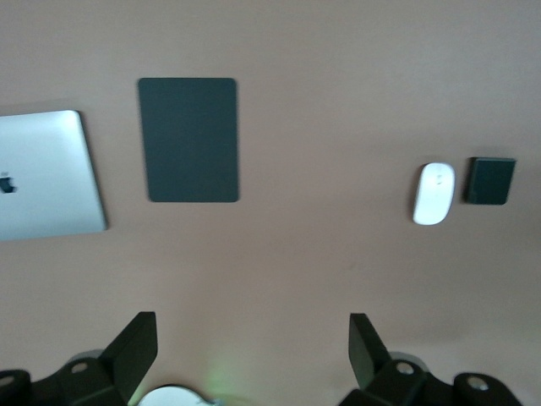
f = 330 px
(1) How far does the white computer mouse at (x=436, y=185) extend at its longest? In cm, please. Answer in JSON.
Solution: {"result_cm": 10.9}
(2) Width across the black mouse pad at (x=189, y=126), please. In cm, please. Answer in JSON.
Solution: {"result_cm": 15.9}
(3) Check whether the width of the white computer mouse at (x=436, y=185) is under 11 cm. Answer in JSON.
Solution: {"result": true}
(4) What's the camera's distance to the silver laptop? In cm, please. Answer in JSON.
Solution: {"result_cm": 56.4}
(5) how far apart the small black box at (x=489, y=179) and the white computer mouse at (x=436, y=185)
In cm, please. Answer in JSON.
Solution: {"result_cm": 10.4}
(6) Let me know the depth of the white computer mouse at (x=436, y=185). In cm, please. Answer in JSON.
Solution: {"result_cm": 56.5}
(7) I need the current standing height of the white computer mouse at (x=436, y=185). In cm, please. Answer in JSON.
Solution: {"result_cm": 2.5}
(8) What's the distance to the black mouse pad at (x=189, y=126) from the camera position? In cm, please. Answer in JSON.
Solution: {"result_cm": 54.8}
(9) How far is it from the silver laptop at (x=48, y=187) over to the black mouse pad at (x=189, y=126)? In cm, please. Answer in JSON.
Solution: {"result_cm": 27.0}
